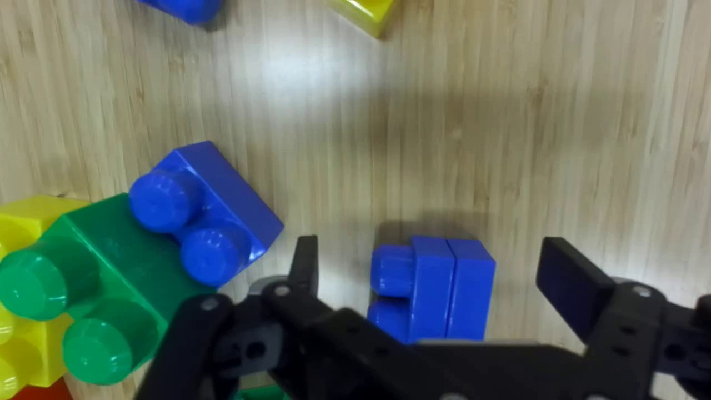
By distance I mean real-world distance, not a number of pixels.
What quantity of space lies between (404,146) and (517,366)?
142 mm

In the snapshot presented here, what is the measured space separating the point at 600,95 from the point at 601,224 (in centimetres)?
6.8

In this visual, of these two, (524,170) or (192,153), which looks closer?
(192,153)

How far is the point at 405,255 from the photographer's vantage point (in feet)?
0.666

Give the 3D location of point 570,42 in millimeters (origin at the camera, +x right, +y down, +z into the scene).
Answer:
(104, -77, 197)

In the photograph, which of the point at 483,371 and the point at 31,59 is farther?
the point at 31,59

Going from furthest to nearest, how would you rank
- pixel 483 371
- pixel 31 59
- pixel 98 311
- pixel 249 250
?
pixel 31 59, pixel 249 250, pixel 98 311, pixel 483 371

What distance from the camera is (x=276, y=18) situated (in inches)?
7.91

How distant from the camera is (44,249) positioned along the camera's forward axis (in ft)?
0.448

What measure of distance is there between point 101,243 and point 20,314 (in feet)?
0.107

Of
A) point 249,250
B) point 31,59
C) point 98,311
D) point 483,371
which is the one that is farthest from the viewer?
point 31,59

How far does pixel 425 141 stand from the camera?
212 mm

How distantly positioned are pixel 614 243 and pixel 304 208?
16.9 cm

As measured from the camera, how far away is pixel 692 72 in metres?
0.198

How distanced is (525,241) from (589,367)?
0.154m

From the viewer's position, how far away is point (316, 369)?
95mm

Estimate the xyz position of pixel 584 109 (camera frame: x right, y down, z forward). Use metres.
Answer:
(0.114, -0.047, 0.204)

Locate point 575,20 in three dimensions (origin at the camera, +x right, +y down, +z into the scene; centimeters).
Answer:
(10.5, -8.7, 19.5)

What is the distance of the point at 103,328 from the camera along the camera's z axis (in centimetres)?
13.8

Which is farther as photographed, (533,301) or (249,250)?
(533,301)

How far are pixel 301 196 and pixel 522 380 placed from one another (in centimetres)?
15.8

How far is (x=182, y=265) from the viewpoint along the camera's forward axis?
183 mm

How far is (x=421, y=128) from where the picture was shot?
0.211 m
